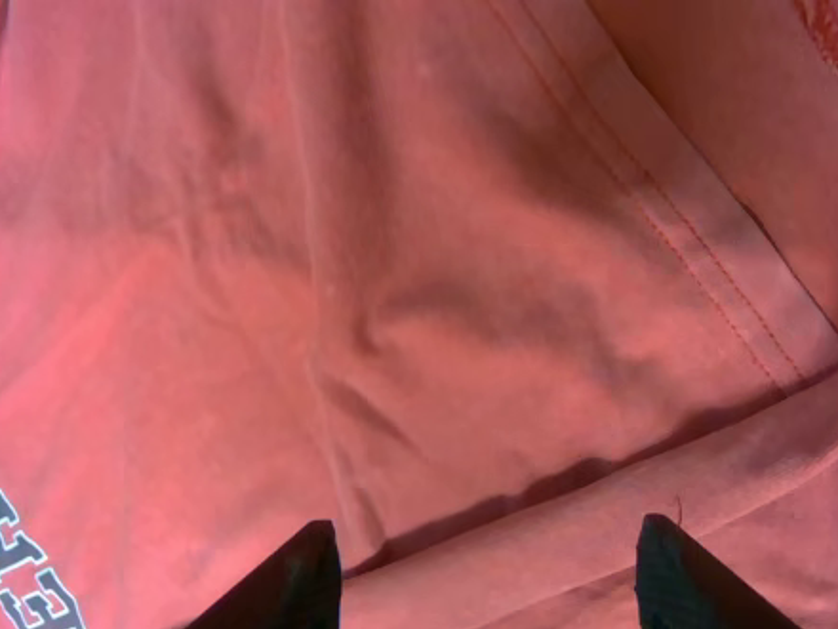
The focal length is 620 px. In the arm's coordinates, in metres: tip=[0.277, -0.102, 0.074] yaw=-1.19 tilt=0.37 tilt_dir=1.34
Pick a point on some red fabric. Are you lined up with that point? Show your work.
Red fabric: pixel (475, 277)
Where the gripper would land: (579, 400)
Gap right in the picture ≈ -0.031 m
Gap up in the picture ≈ 0.034 m
Picture right, in the arm's axes = (cos(yaw), sin(yaw)) = (cos(-1.19), sin(-1.19)) = (0.372, -0.928)
Picture up, in the arm's axes = (-sin(yaw), cos(yaw)) = (0.928, 0.372)
Move = gap right * picture right + gap up * picture up = -0.031 * (0.372, -0.928) + 0.034 * (0.928, 0.372) = (0.020, 0.041) m
New position = tip + move = (0.277, -0.102) + (0.020, 0.041) = (0.297, -0.061) m
Length of the move = sqrt(0.020^2 + 0.041^2) = 0.046 m
Lined up (within 0.02 m)? 0.046 >= 0.02, so no
